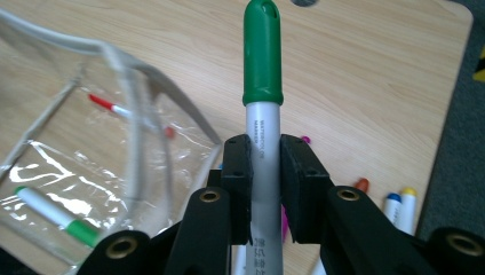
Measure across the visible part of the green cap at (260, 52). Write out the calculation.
Physical size: about 1.7 cm
Opposite edges: (244, 52), (280, 52)
Apparent size = 280 - 244 = 36 px
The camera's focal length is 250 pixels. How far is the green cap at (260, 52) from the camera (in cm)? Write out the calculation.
Distance = focal length * physical size / apparent size = 250 * 1.7 / 36 = 11.8 cm
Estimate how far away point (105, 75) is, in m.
0.366
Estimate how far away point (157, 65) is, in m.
0.369
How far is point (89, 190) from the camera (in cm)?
30.4
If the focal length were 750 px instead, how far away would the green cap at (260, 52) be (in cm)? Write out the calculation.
Distance = focal length * physical size / apparent size = 750 * 1.7 / 36 = 35.4 cm
